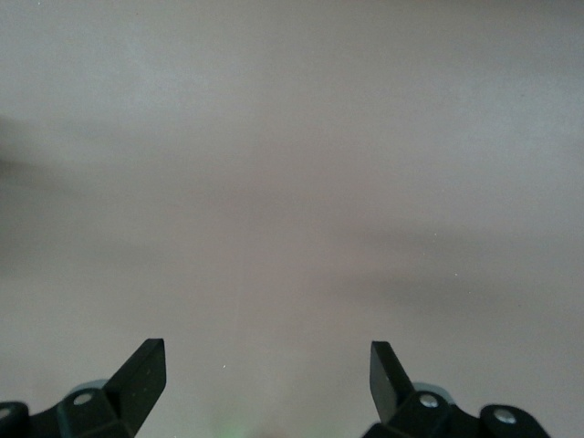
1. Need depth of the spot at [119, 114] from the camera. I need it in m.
around 0.529 m
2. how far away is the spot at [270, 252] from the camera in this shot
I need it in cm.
around 57.6 cm
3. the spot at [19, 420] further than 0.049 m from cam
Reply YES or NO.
YES
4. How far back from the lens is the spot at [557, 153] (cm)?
around 53.5 cm
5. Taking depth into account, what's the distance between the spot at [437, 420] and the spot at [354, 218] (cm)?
around 47.2 cm
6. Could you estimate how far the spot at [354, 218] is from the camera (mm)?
around 562 mm
